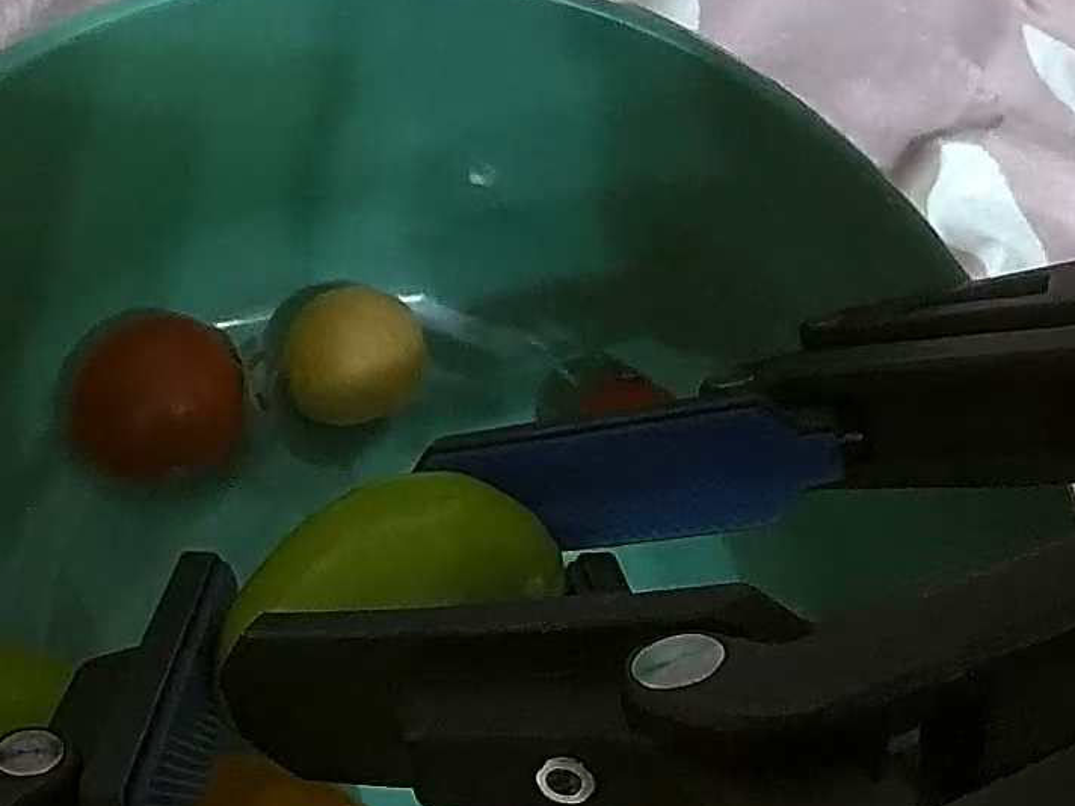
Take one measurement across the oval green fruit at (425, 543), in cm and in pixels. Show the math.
Actual span ≈ 3.4 cm
Endpoints: (253, 573), (541, 523)
Apparent span = √((541 - 253)² + (573 - 523)²) = 292 px
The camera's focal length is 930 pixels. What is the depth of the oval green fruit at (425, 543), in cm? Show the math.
Distance from the camera = focal length × actual span / apparent span = 930 × 3.4 / 292 = 10.8 cm
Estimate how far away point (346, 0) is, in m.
0.134
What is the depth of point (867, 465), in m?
0.112
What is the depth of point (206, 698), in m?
0.094
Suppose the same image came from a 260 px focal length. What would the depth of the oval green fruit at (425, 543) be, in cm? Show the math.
Distance from the camera = focal length × actual span / apparent span = 260 × 3.4 / 292 = 3.0 cm
